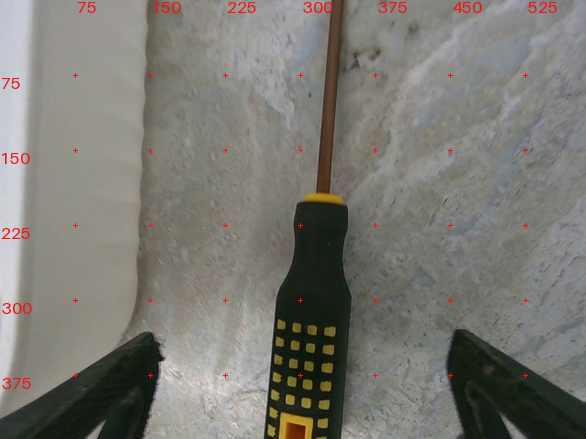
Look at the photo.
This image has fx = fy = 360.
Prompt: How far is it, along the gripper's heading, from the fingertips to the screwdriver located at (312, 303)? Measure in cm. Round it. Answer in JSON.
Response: {"value_cm": 2}

